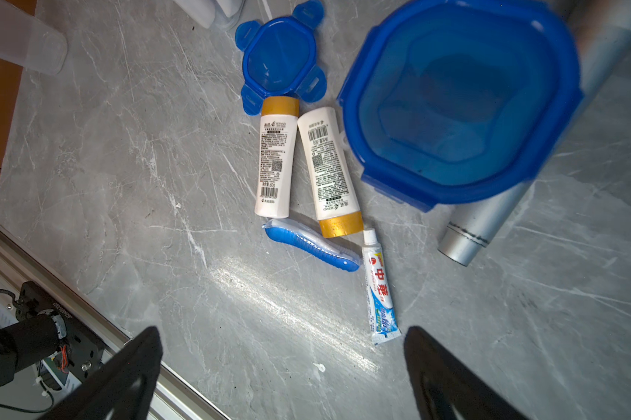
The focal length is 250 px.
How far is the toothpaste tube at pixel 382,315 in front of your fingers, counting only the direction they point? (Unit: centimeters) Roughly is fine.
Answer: 10
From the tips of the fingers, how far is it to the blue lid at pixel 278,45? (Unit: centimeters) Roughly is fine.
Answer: 27
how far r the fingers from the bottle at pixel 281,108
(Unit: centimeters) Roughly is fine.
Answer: 21
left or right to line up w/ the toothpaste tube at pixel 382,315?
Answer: right
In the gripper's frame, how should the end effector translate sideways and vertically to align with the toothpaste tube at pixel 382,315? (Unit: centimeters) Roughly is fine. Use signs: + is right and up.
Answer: [9, -11]
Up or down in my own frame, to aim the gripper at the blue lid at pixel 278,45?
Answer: up
